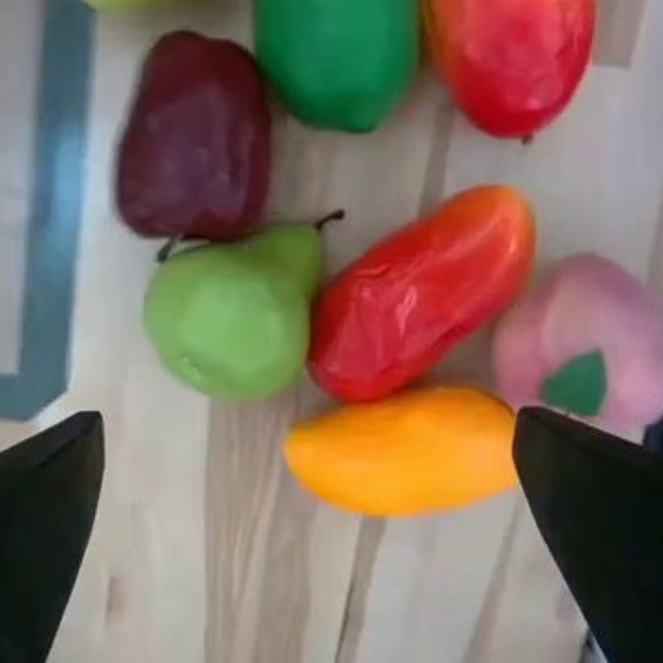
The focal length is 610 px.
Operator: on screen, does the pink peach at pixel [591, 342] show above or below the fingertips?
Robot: Above
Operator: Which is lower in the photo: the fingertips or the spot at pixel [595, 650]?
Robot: The spot at pixel [595, 650]
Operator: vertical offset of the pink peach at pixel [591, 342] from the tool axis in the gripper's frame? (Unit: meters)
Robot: 0.029 m down
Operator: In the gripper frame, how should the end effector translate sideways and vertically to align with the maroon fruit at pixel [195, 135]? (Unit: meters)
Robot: 0.033 m left, 0.047 m up
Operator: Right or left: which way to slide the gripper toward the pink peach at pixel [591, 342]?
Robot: Right
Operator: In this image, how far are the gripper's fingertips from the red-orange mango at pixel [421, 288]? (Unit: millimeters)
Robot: Approx. 147 mm
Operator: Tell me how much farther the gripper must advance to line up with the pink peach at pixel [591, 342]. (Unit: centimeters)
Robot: Approx. 12.5 cm
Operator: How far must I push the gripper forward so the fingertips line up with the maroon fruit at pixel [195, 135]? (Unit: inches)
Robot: Approx. 5.8 in
